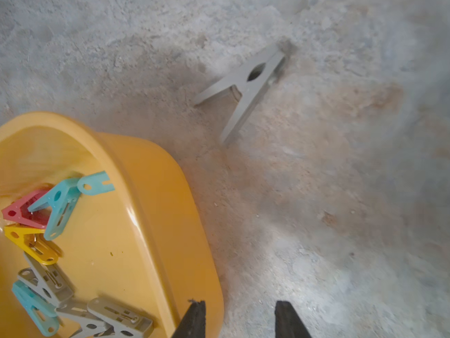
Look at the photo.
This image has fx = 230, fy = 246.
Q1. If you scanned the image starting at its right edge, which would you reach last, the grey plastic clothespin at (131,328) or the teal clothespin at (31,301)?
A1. The teal clothespin.

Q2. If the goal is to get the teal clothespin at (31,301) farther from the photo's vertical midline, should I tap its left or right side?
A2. Right.

